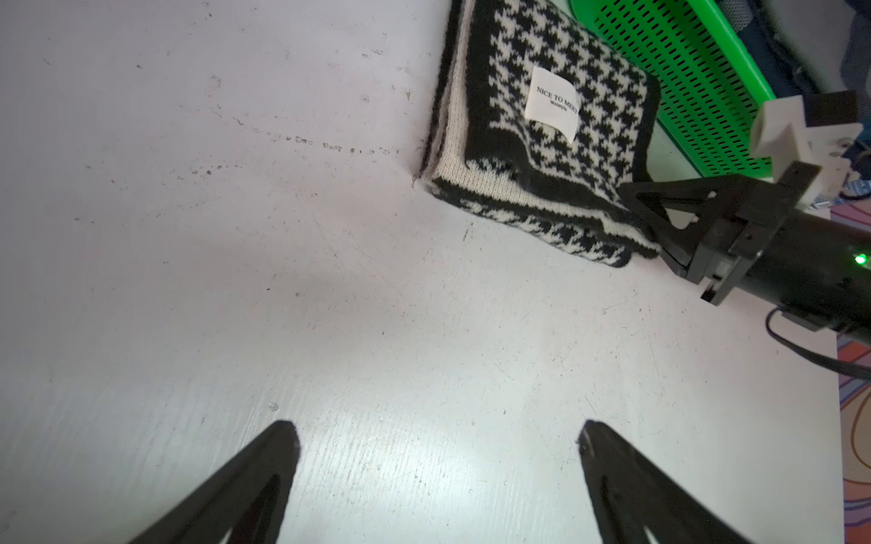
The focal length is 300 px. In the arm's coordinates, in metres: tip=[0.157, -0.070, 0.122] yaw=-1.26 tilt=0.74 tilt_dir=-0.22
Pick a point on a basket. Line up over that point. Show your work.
Basket: pixel (683, 70)
Spot straight below the gripper: (362, 376)
Offset right in the picture ≈ 0.295 m
Offset up in the picture ≈ 0.261 m
Picture right, in the arm's axes = (cos(yaw), sin(yaw)) = (cos(-1.26), sin(-1.26)) = (0.306, -0.952)
Picture up, in the arm's axes = (-sin(yaw), cos(yaw)) = (0.952, 0.306)
Move = offset right × picture right + offset up × picture up = 0.295 × (0.306, -0.952) + 0.261 × (0.952, 0.306) = (0.339, -0.201) m
New position = tip + move = (0.157, -0.070) + (0.339, -0.201) = (0.496, -0.271) m
Distance to move = √(0.339² + (-0.201)²) = 0.394 m
Already lined up (within 0.02 m)? 0.394 ≥ 0.02, so no
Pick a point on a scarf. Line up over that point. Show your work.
Scarf: pixel (556, 151)
Spot straight below the gripper: (362, 376)
Offset right in the picture ≈ 0.134 m
Offset up in the picture ≈ 0.153 m
Picture right, in the arm's axes = (cos(yaw), sin(yaw)) = (cos(-1.26), sin(-1.26)) = (0.306, -0.952)
Picture up, in the arm's axes = (-sin(yaw), cos(yaw)) = (0.952, 0.306)
Move = offset right × picture right + offset up × picture up = 0.134 × (0.306, -0.952) + 0.153 × (0.952, 0.306) = (0.187, -0.081) m
New position = tip + move = (0.157, -0.070) + (0.187, -0.081) = (0.344, -0.151) m
Distance to move = √(0.187² + (-0.081)²) = 0.204 m
Already lined up (within 0.02 m)? 0.204 ≥ 0.02, so no
